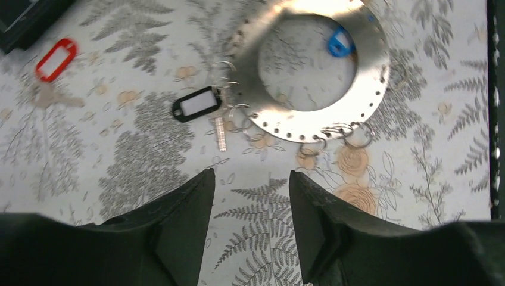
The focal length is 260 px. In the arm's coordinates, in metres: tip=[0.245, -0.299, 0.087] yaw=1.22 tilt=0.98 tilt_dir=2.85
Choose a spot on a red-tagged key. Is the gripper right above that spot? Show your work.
Red-tagged key: pixel (62, 53)
Where the gripper would land: (258, 176)
Error right in the picture ~ -0.186 m
Error up in the picture ~ 0.114 m
Picture right, in the arm's axes = (cos(yaw), sin(yaw)) = (cos(1.22), sin(1.22)) = (0.344, 0.939)
Picture up, in the arm's axes = (-sin(yaw), cos(yaw)) = (-0.939, 0.344)
Move = error right * picture right + error up * picture up = -0.186 * (0.344, 0.939) + 0.114 * (-0.939, 0.344) = (-0.171, -0.135) m
New position = tip + move = (0.245, -0.299) + (-0.171, -0.135) = (0.074, -0.434) m
Distance to move = sqrt((-0.171)**2 + (-0.135)**2) = 0.218 m
Lined up (within 0.02 m)? 0.218 >= 0.02, so no
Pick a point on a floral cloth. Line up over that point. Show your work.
Floral cloth: pixel (99, 152)
Where the gripper would land: (258, 176)
Error right in the picture ~ -0.147 m
Error up in the picture ~ 0.021 m
Picture right, in the arm's axes = (cos(yaw), sin(yaw)) = (cos(1.22), sin(1.22)) = (0.344, 0.939)
Picture up, in the arm's axes = (-sin(yaw), cos(yaw)) = (-0.939, 0.344)
Move = error right * picture right + error up * picture up = -0.147 * (0.344, 0.939) + 0.021 * (-0.939, 0.344) = (-0.070, -0.131) m
New position = tip + move = (0.245, -0.299) + (-0.070, -0.131) = (0.175, -0.430) m
Distance to move = sqrt((-0.070)**2 + (-0.131)**2) = 0.149 m
Already lined up (within 0.02 m)? 0.149 >= 0.02, so no
